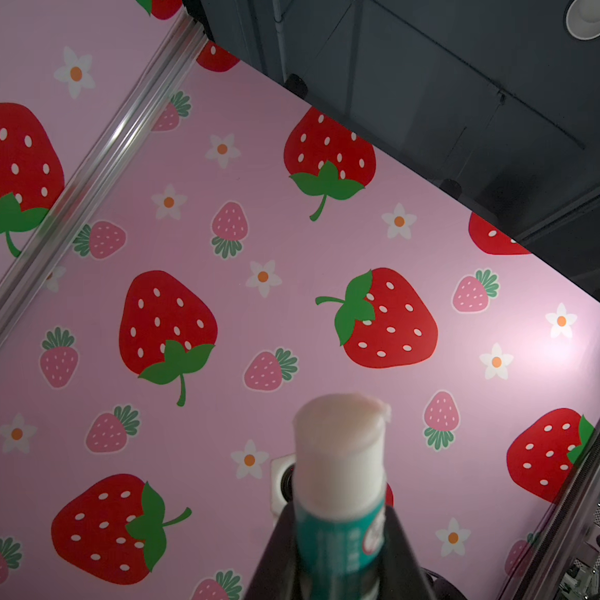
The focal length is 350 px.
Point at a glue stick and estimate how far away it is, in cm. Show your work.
Pixel: (351, 580)
Endpoints: (294, 505), (384, 506)
Size in pixels = √((384 - 294)² + (506 - 505)²) = 90 px
True size ≈ 1.9 cm
Depth = focal length × true size / size in pixels = 350 × 1.9 / 90 = 7.4 cm
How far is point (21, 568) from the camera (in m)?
0.558
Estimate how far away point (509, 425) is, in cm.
62.3
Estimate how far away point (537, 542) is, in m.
0.609
